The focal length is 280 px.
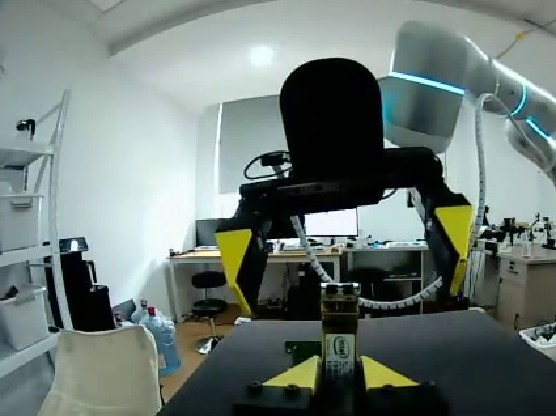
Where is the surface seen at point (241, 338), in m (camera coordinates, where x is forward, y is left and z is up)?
(0.603, 0.099, -0.303)

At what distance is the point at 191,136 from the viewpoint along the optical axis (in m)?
3.389

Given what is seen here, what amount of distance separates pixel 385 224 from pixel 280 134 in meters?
1.613

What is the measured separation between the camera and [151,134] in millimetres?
2624

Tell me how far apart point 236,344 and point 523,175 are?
11.457 feet

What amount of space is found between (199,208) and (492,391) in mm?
3489

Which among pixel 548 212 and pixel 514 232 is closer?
pixel 514 232

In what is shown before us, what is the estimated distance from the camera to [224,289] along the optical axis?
3.159m

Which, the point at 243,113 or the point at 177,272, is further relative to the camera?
the point at 243,113

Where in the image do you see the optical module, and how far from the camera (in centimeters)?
(340,326), 9.5 centimeters

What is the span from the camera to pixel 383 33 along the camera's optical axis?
6.181 feet

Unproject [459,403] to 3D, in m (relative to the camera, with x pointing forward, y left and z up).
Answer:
(0.249, -0.245, -0.271)

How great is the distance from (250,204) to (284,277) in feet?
9.765

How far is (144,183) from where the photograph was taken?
2540mm

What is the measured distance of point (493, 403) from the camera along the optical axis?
220mm

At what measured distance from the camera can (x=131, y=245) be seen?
229.8 cm

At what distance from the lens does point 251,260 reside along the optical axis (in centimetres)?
13.6

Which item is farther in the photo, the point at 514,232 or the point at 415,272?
the point at 415,272
